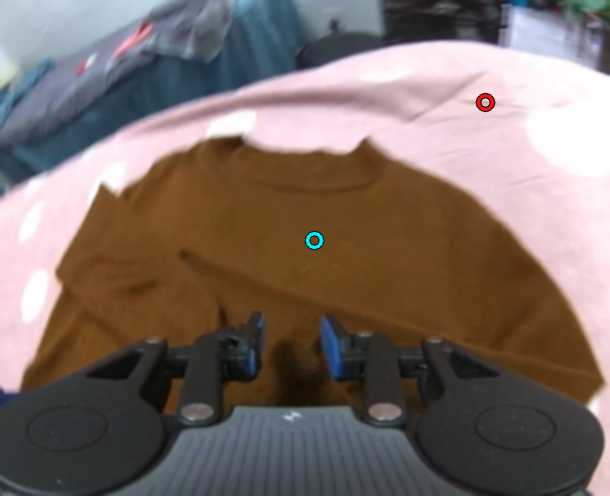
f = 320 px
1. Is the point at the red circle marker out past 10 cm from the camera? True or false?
True.
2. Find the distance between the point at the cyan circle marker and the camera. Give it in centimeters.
22.1
